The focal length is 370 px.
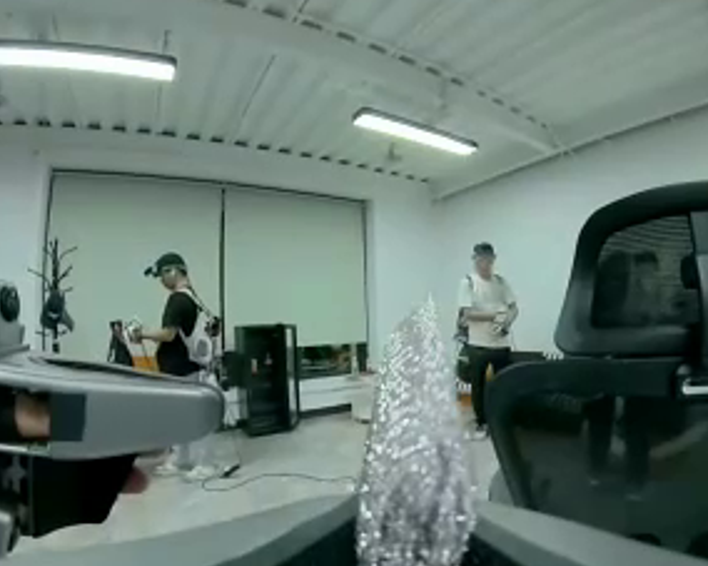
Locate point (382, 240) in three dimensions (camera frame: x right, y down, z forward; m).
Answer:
(0.341, -0.518, 4.539)

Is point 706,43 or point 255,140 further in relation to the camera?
point 255,140

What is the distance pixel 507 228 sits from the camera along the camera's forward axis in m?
3.97

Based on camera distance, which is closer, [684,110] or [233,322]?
[684,110]

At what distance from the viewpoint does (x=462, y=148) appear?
3093 mm

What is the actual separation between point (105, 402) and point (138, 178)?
419.7 cm

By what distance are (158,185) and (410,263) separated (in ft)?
9.78

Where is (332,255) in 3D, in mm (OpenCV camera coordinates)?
(-253, -325, 4450)

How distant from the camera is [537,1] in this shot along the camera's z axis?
1.78 meters

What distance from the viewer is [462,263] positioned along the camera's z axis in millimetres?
4517

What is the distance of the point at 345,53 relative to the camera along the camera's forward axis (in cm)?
227.6

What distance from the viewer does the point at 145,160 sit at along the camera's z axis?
3455mm

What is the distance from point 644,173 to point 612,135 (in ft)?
1.66

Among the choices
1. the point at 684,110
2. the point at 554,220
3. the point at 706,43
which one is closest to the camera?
the point at 706,43

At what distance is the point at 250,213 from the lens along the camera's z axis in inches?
160.52

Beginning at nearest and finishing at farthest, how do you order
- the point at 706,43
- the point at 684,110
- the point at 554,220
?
the point at 706,43
the point at 684,110
the point at 554,220

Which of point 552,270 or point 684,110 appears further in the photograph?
point 552,270

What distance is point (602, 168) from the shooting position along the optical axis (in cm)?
302.5

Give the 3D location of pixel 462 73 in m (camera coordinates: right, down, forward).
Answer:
(0.781, -1.606, 2.596)

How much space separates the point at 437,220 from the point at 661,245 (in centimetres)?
469.9

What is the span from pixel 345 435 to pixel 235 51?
3.23 metres

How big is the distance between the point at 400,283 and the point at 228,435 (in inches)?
102.39

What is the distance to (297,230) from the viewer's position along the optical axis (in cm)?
428.5
